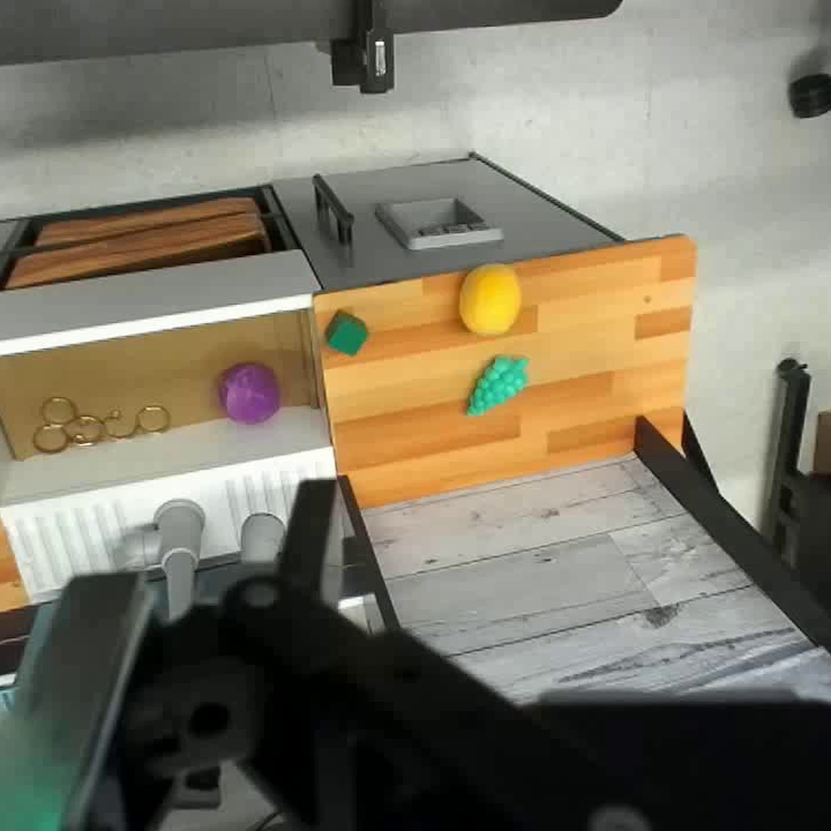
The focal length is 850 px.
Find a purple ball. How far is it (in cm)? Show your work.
Pixel: (249, 394)
Endpoints: (218, 397), (279, 390)
Size in pixels = √((279 − 218)² + (397 − 390)²) = 61 px
Real size ≈ 6.5 cm
Depth = focal length × real size / size in pixels = 850 × 6.5 / 61 = 90.6 cm
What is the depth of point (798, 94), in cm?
132.3
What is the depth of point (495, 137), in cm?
129.5
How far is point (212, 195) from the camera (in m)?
1.250
